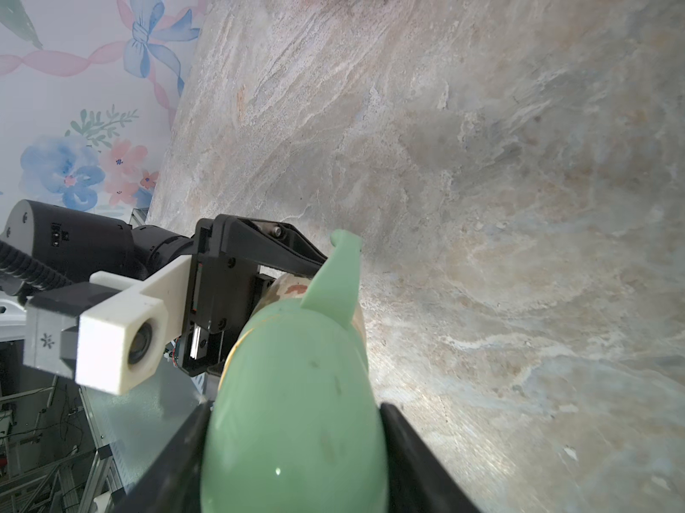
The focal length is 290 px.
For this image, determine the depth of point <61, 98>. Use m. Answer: roughly 0.46 meters
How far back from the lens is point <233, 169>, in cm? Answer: roughly 45 centimeters
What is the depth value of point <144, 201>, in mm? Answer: roughly 649 millimeters
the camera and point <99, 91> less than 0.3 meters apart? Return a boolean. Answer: false
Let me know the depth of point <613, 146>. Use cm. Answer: roughly 24 centimeters
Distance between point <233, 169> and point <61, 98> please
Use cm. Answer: roughly 35 centimeters
